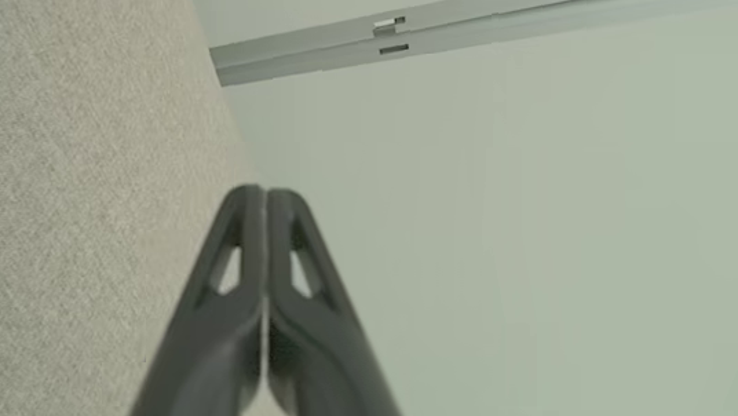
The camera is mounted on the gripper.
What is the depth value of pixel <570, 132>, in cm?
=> From the lens, pixel <570, 132> is about 89.4 cm away.
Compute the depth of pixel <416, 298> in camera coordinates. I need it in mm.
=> The distance between the lens and pixel <416, 298> is 1071 mm.
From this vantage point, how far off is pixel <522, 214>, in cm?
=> Looking through the camera, pixel <522, 214> is about 97.0 cm away.
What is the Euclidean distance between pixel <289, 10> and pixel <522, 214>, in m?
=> As the crow flies, pixel <289, 10> to pixel <522, 214> is 0.430 m.
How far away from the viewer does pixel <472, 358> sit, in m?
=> Along the camera's viewing axis, pixel <472, 358> is 1.169 m out.
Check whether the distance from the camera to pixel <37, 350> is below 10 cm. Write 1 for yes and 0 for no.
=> 0
